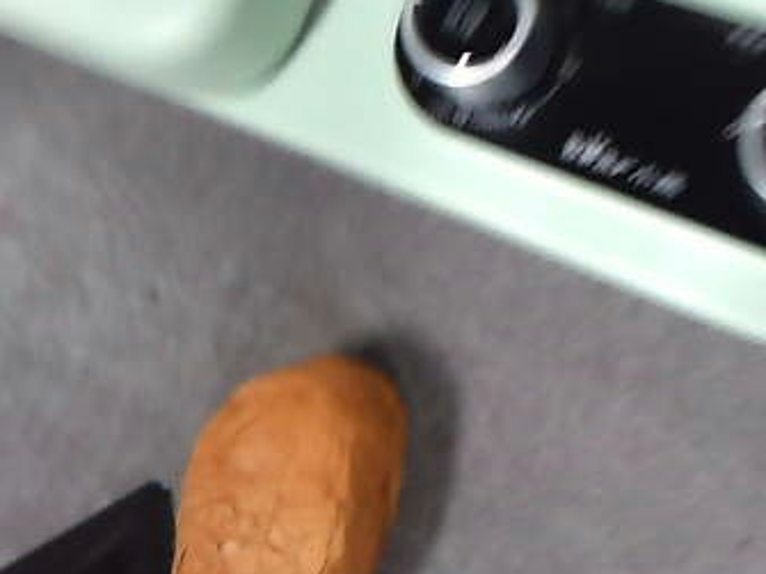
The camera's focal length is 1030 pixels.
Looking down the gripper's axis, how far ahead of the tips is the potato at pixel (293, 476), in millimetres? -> That'd be 126mm.
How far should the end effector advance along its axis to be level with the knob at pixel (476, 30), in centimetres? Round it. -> Looks like 14cm.
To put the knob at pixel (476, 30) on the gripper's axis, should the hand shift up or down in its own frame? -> You'd move up.
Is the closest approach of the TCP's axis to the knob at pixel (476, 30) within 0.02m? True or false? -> False.
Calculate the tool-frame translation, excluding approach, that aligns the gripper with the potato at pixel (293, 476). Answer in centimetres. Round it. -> It's 5cm left and 8cm down.
